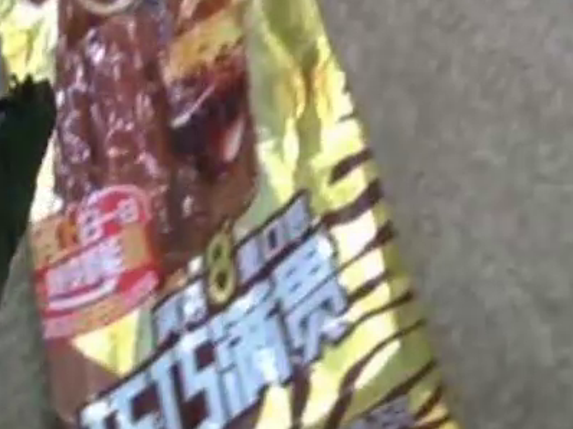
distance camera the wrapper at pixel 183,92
It's 163 millimetres away.
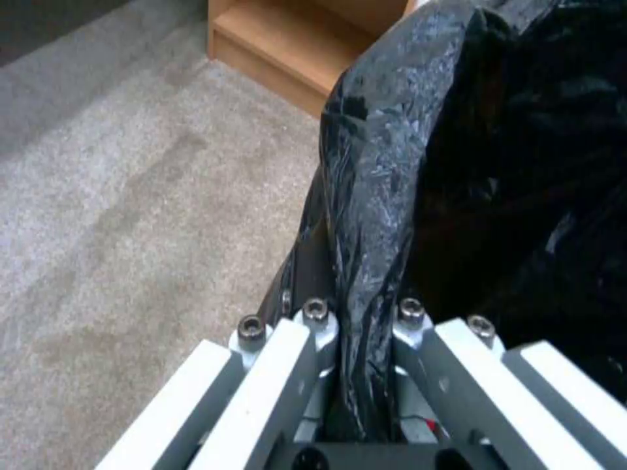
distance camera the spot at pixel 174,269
It's 445 millimetres away.
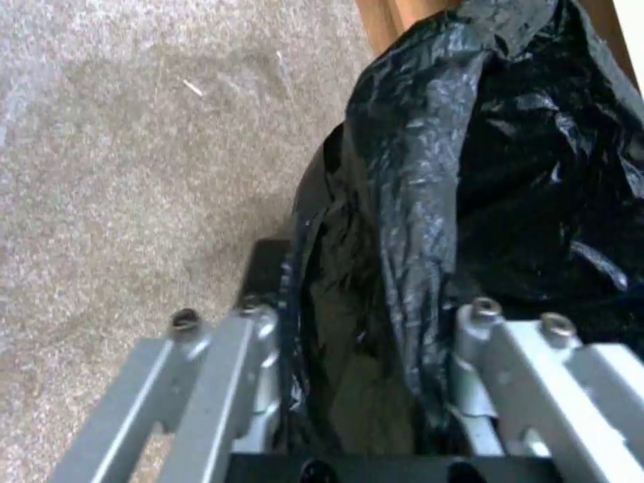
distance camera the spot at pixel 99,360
It's 243 millimetres away.
